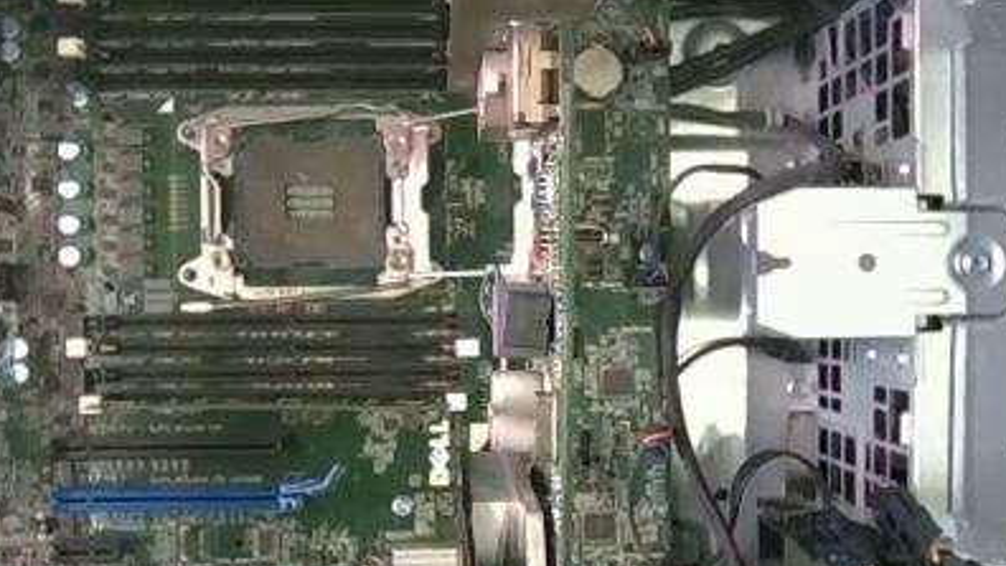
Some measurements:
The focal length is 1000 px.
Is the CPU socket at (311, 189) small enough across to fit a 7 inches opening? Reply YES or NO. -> YES
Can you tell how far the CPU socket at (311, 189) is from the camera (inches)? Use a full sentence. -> The estimated depth of the CPU socket at (311, 189) from the camera is 15.5 inches.
